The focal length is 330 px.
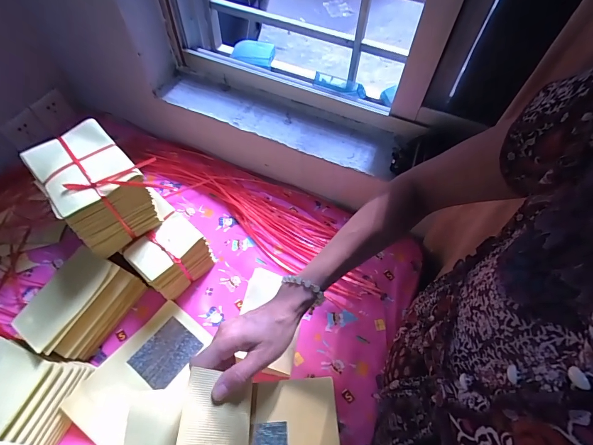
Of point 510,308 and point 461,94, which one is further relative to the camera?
point 461,94

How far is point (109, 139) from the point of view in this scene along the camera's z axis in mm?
538

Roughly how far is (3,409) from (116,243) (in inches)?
10.64

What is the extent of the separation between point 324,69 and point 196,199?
7.497 feet

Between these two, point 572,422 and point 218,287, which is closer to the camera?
point 572,422

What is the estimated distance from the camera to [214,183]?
2.574ft

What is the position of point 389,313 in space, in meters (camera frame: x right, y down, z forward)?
(0.183, 0.179, 0.657)

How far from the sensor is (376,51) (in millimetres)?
725

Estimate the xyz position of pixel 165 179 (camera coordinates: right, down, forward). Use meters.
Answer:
(-0.317, -0.104, 0.809)

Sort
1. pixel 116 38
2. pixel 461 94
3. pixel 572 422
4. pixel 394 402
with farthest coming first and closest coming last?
pixel 116 38
pixel 461 94
pixel 394 402
pixel 572 422

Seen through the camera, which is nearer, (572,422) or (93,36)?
(572,422)

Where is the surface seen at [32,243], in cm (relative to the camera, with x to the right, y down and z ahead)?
(-56.1, 4.5, 70.9)

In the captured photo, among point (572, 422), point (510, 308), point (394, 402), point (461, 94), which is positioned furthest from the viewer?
point (461, 94)

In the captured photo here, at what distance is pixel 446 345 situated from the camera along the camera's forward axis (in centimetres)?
32.3

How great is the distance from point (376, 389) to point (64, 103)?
3.312 feet

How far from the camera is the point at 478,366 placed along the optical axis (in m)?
0.282

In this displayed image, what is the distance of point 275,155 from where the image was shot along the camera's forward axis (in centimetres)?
76.4

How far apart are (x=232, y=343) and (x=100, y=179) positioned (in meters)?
0.332

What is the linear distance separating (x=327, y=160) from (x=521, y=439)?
557 mm

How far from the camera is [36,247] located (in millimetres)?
706

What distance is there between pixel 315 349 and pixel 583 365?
0.466 m

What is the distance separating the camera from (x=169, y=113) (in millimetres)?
815

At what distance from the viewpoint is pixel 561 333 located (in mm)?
217
